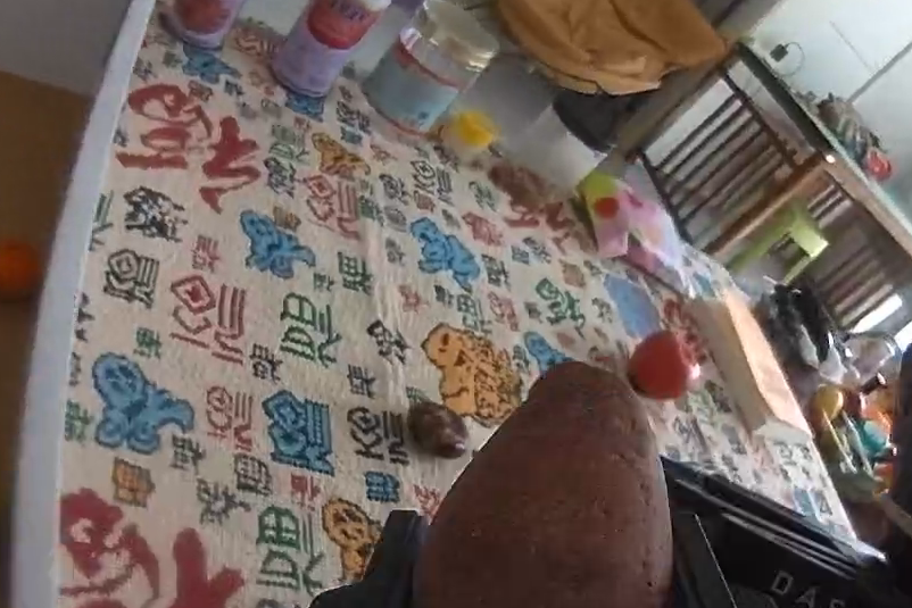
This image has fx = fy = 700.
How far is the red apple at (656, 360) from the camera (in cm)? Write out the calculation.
Actual size ≈ 6.8 cm
Opposite edges: (644, 339), (679, 398)
Size in the image = √((679 - 644)² + (398 - 339)²) = 69 px
Distance from the camera = focal length × actual size / size in the image = 700 × 6.8 / 69 = 69.0 cm
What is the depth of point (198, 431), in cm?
35.0
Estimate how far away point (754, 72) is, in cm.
244.3
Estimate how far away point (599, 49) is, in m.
2.185
